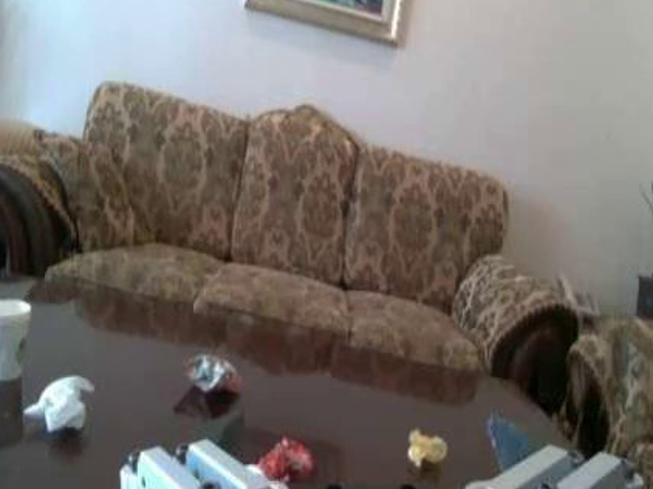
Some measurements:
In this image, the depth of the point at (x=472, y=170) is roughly 246.9 cm.
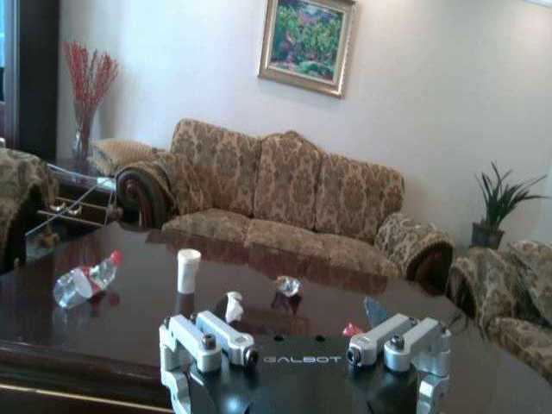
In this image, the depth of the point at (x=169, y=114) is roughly 260.0 cm.
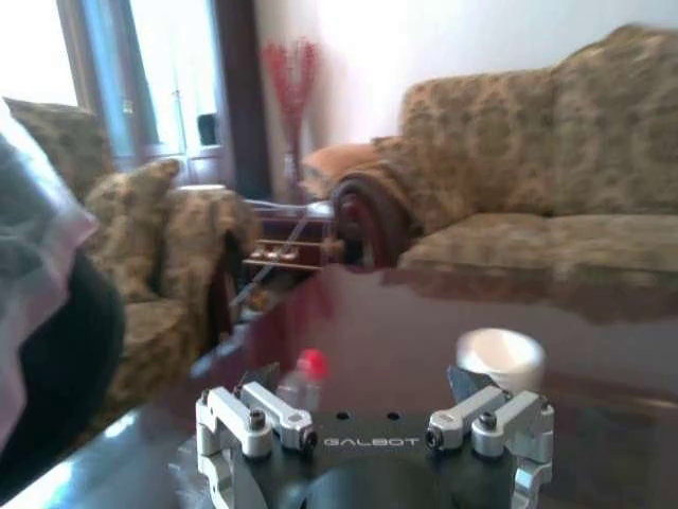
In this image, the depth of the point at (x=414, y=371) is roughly 53.4 cm.
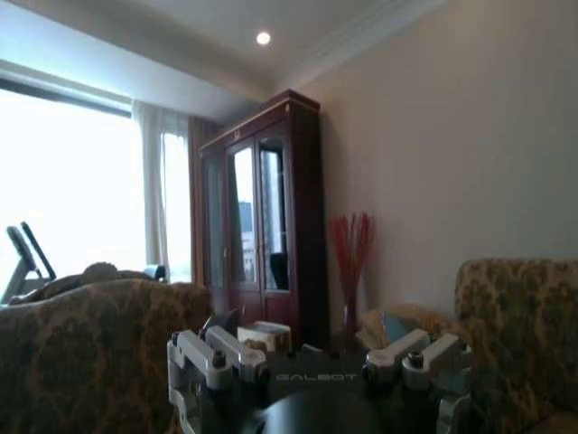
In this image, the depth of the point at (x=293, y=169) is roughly 183.4 cm.
